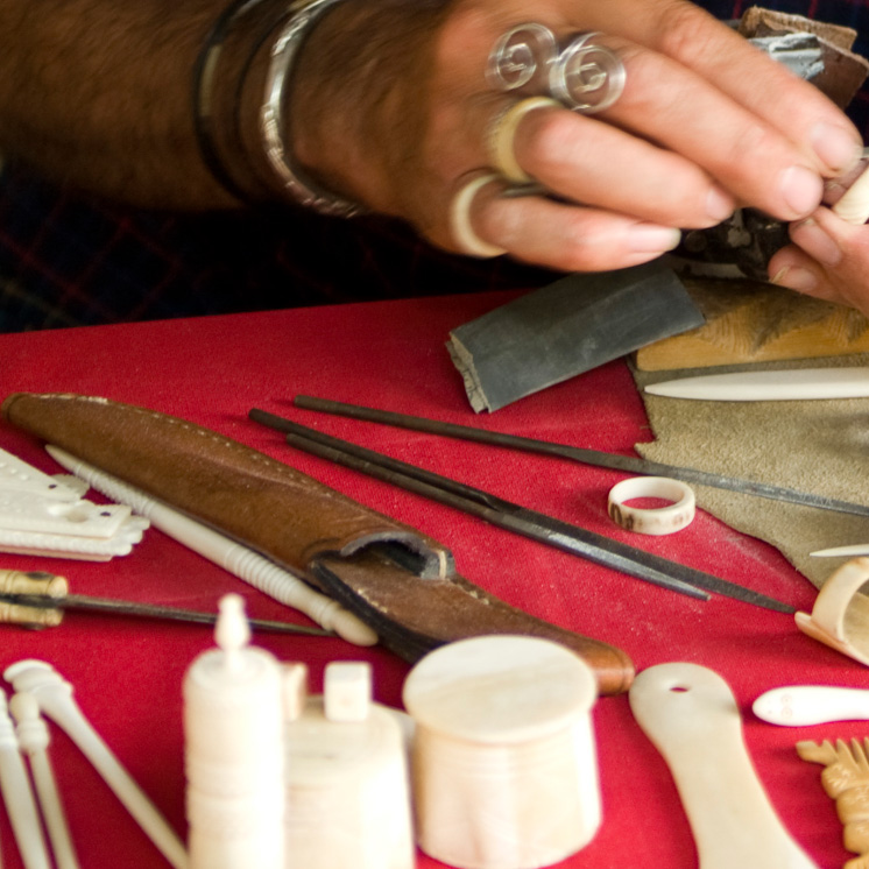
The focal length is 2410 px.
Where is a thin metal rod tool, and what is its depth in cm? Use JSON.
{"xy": [599, 457], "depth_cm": 71.4}
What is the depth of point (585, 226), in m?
0.66
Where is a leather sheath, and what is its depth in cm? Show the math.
Location: (298, 525)
Edge pixels: (15, 394), (629, 683)
Span in pixels = √((629 − 15)² + (683 − 394)²) = 679 px
True span ≈ 18.2 cm
Distance = focal length × true span / span in pixels = 2410 × 18.2 / 679 = 64.6 cm
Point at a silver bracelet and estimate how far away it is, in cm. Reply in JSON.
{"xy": [281, 83], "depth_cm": 72.9}
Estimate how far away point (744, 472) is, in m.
0.71
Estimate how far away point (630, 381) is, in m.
0.77
